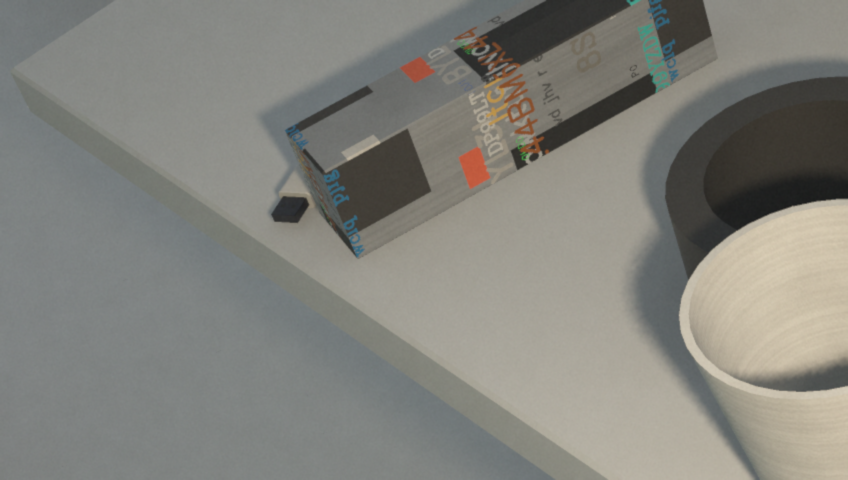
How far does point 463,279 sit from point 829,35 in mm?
191

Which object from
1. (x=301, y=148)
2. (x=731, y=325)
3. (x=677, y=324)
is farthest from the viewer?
(x=301, y=148)

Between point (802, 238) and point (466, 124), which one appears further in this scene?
point (466, 124)

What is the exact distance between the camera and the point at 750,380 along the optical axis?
2.286 feet

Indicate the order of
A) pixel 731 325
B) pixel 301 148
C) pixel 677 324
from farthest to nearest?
pixel 301 148 → pixel 677 324 → pixel 731 325

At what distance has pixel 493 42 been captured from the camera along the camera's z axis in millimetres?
873

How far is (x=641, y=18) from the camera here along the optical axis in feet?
2.857

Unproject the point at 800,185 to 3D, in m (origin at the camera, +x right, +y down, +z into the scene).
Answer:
(0.143, -0.021, 0.806)

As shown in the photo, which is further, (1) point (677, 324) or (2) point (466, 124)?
(2) point (466, 124)

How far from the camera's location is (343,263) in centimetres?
87.0

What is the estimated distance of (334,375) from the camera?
6.147ft

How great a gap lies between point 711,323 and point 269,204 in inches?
11.39

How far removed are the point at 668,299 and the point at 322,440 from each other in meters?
1.045

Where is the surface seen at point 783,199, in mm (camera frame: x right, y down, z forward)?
(137, -15, 809)

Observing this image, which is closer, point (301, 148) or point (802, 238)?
point (802, 238)

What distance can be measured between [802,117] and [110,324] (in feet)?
4.332

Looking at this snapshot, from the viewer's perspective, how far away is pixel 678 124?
874mm

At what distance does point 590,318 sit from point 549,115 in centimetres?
11.1

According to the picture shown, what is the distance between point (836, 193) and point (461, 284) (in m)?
0.150

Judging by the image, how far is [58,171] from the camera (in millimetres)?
2253

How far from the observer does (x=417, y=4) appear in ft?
3.287

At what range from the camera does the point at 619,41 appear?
2.860 ft

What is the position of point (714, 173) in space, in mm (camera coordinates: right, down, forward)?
(106, -24, 777)
